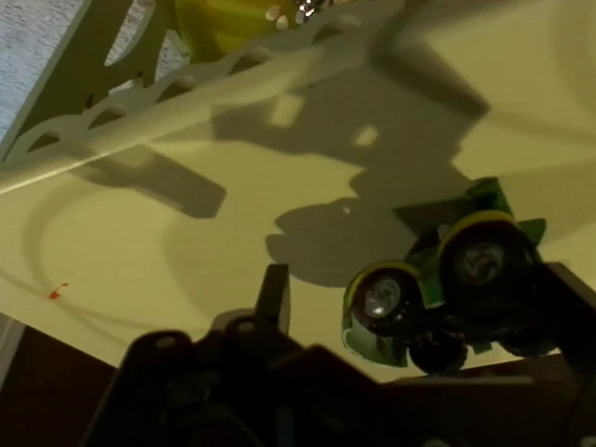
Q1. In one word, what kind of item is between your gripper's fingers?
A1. Toy

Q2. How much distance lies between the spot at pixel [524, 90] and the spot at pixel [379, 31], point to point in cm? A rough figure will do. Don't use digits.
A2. five centimetres

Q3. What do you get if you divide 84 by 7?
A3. 84 divided by 7 is 12.

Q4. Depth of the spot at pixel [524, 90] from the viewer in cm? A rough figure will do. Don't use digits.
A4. thirteen centimetres

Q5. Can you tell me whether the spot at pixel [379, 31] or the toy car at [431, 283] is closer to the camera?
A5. the spot at pixel [379, 31]

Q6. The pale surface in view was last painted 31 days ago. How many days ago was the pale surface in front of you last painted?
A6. It was last painted 31 days ago.

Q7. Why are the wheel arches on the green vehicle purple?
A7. The wheel arches on the green vehicle are yellow, not purple.

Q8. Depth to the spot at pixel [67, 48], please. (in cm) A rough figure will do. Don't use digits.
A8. thirty-one centimetres

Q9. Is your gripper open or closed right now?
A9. My gripper is open.

